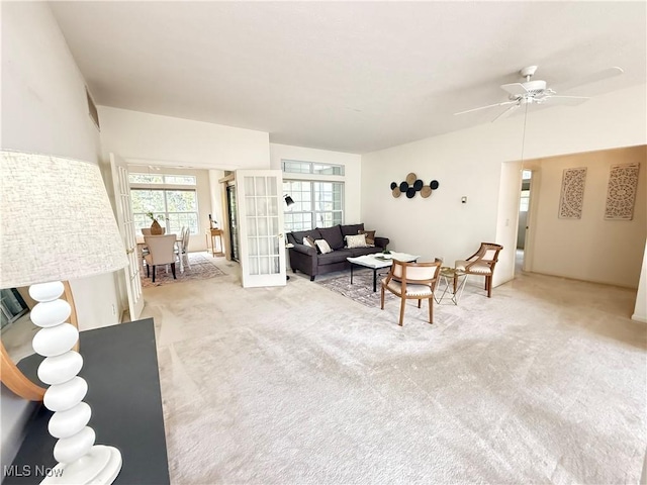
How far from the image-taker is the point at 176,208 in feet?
26.8

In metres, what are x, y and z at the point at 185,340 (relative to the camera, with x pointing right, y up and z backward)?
(-1.47, -1.04, -2.81)

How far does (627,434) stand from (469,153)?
4029 millimetres

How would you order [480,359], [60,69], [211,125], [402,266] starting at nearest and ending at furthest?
[60,69]
[480,359]
[402,266]
[211,125]

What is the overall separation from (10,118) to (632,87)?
5290 millimetres

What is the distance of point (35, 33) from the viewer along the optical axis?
1.53 m

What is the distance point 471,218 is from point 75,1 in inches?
205

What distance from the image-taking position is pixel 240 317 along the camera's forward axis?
336 centimetres

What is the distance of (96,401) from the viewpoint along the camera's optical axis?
914mm

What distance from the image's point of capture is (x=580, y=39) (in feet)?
6.81

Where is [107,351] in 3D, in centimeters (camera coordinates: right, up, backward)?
(-100, -51, -123)

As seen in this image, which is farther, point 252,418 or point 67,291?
point 252,418

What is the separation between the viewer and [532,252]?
17.9 ft

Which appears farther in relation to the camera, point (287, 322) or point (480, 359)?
point (287, 322)

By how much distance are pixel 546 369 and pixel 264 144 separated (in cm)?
474

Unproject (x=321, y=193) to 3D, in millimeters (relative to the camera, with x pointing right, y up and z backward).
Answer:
(-37, 1190, -6398)

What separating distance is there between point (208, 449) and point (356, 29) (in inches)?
117

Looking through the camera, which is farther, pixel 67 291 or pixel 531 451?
pixel 531 451

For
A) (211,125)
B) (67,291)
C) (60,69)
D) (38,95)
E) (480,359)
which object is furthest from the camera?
(211,125)

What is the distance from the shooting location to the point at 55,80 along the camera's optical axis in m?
1.78

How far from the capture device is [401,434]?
5.45 feet

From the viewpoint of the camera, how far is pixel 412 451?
1552 millimetres

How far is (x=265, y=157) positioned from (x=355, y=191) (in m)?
2.81
